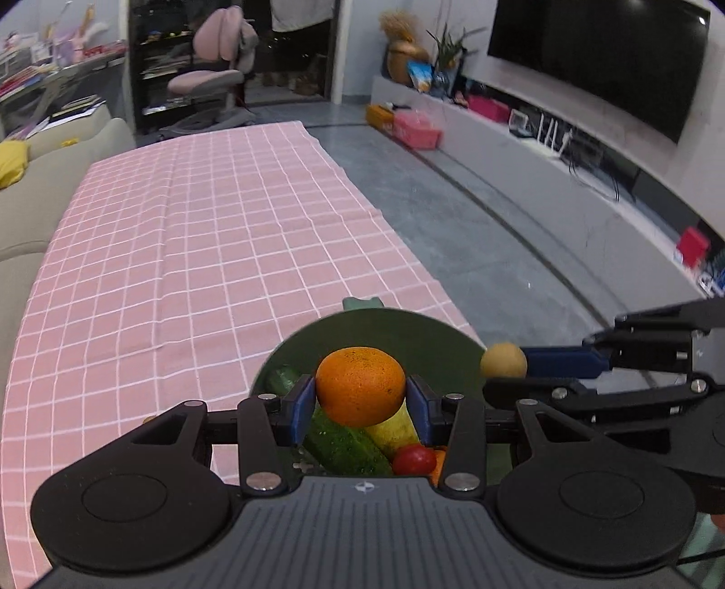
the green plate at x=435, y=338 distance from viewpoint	0.28 m
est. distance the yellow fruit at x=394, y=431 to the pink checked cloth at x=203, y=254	0.34 m
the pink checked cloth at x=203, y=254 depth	0.41 m
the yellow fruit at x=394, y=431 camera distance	0.22 m
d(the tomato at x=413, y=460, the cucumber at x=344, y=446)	0.05 m
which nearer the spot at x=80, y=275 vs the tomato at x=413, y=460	The tomato at x=413, y=460
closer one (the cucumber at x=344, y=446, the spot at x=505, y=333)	The cucumber at x=344, y=446
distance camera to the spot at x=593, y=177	1.20 m
